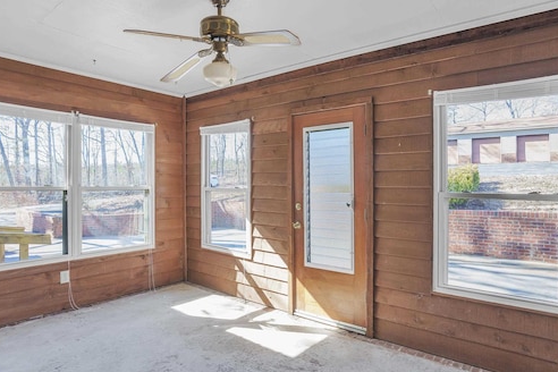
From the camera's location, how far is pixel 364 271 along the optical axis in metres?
3.18

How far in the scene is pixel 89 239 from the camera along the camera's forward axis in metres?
4.09

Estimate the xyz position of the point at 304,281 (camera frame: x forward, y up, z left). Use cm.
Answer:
(361, -94, -26)

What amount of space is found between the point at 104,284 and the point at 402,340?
320cm

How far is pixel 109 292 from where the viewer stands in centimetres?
424

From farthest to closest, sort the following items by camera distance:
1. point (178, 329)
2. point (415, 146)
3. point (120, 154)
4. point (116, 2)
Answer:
1. point (120, 154)
2. point (178, 329)
3. point (415, 146)
4. point (116, 2)

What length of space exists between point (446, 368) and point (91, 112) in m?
4.13

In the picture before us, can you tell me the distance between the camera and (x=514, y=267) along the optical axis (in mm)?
2497

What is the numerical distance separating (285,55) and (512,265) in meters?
2.51

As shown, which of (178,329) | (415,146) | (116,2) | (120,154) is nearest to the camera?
(116,2)

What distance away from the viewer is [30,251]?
3.68 m

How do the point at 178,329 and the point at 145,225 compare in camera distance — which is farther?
the point at 145,225

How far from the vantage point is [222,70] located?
7.16 feet

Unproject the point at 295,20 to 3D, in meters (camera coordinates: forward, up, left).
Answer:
(2.64, 1.20, -0.12)

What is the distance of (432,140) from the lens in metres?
2.78

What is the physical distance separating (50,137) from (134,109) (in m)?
0.96

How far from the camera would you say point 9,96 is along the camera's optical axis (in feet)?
11.5

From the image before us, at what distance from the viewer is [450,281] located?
2744 mm

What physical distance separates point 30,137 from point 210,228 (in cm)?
210

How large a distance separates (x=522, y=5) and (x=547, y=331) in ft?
7.05

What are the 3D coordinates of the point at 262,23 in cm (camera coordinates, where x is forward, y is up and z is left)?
(266, 119, 12)

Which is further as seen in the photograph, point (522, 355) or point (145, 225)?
point (145, 225)
